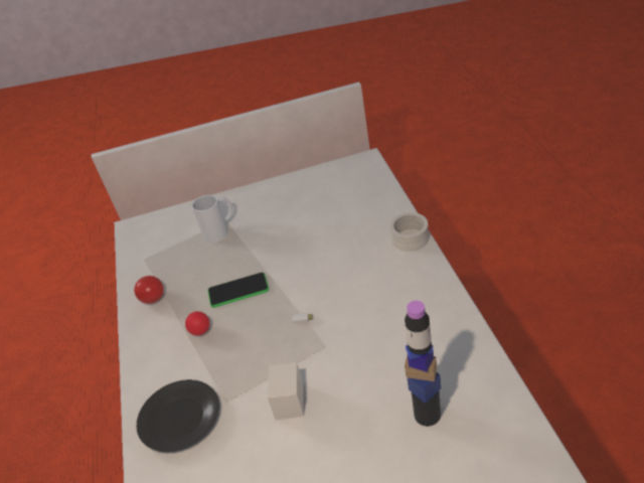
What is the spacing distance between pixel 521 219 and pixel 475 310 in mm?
1369

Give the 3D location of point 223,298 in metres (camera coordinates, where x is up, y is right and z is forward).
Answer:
(-0.138, -0.238, 1.633)

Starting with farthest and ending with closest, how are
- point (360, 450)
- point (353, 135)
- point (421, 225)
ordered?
point (353, 135) → point (421, 225) → point (360, 450)

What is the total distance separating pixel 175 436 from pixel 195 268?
50.3 centimetres

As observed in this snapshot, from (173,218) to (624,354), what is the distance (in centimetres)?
150.5

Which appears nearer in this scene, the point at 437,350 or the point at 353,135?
the point at 437,350

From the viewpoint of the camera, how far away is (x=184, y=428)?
137.4 cm

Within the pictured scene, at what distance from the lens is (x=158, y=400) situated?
4.684ft

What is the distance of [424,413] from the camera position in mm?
1259

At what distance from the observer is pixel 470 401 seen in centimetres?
131.1

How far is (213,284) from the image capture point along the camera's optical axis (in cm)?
168.9

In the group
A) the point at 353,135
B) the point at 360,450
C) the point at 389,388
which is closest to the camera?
the point at 360,450

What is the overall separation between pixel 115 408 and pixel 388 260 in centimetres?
125.3

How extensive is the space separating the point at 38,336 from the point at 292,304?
1.54 meters

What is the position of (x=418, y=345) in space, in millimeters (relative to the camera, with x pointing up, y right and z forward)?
(-179, 165, 1143)

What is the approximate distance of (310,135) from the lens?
2107mm

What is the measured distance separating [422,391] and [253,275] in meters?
0.61

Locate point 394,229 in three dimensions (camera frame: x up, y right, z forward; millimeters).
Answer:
(29, 182, 1661)

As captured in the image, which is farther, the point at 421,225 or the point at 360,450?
the point at 421,225

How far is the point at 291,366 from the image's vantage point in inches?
53.37

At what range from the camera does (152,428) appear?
138.3 centimetres

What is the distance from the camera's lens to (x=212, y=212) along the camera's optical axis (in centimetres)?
175.3
